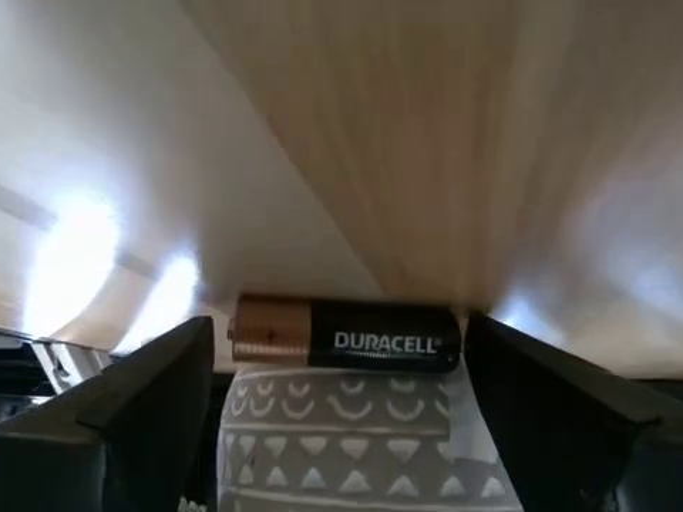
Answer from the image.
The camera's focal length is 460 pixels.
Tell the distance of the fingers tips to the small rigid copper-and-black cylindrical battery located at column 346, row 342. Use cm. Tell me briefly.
Looks like 1 cm.
